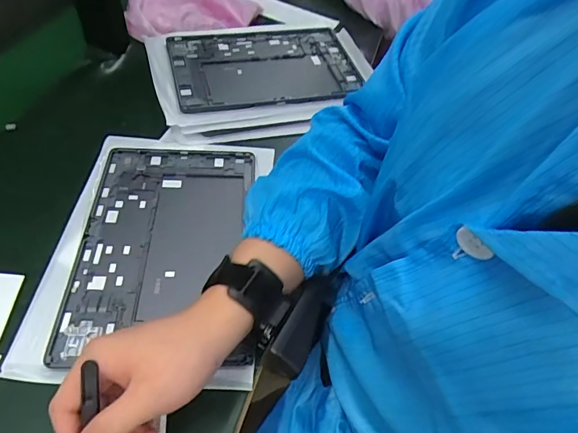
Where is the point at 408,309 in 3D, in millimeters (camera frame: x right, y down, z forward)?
(69, 53, 248)

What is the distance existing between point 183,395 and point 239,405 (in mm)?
84

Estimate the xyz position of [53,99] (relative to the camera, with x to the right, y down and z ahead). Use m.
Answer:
(-0.304, -0.151, 0.548)

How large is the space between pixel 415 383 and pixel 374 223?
12.7cm

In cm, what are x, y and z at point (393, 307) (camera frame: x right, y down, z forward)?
(6.3, 5.4, 25.9)

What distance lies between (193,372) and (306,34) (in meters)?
0.550

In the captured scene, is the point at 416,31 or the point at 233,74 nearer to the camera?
the point at 416,31

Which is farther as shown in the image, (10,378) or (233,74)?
(233,74)

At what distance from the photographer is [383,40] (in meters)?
0.727

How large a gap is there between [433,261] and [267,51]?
1.604ft

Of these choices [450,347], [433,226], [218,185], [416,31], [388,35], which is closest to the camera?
[450,347]

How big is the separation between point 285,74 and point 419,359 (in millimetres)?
455

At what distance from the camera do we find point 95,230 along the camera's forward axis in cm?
42.9

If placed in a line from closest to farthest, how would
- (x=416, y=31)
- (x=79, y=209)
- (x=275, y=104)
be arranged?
1. (x=416, y=31)
2. (x=79, y=209)
3. (x=275, y=104)

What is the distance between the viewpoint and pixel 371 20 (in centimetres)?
72.9

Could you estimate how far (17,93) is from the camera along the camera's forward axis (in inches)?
21.17

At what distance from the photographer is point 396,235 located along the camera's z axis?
0.266 meters

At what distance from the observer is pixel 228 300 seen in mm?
309

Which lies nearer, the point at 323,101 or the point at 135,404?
the point at 135,404

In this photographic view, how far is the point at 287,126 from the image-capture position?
55.1cm

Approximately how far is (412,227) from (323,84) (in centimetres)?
37.7

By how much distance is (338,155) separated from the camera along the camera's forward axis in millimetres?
358

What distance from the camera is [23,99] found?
54.4 centimetres
